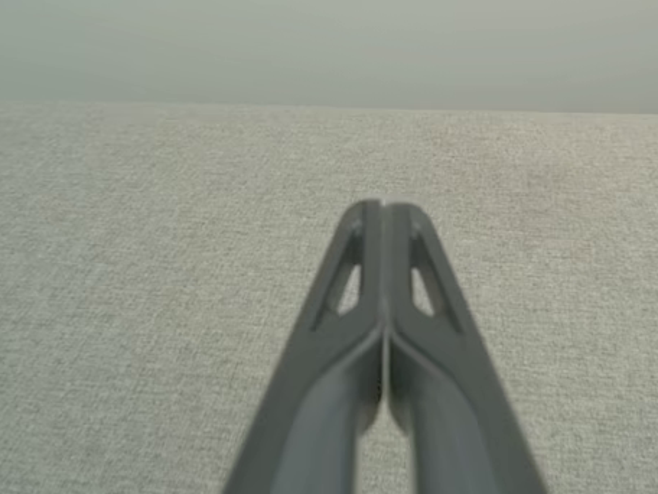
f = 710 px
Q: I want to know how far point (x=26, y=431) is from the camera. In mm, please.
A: The range from the camera to point (x=26, y=431) is 274 millimeters.
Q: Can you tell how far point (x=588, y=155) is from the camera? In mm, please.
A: Measured from the camera, point (x=588, y=155) is 404 millimeters away.
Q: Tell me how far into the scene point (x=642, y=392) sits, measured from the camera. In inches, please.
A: Point (x=642, y=392) has a depth from the camera of 10.3 inches.
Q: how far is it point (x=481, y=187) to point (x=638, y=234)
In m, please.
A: Between point (x=481, y=187) and point (x=638, y=234), the distance is 0.083 meters.
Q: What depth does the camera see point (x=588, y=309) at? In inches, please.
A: Along the camera's viewing axis, point (x=588, y=309) is 11.7 inches out.
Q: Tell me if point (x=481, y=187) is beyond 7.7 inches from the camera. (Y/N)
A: Y
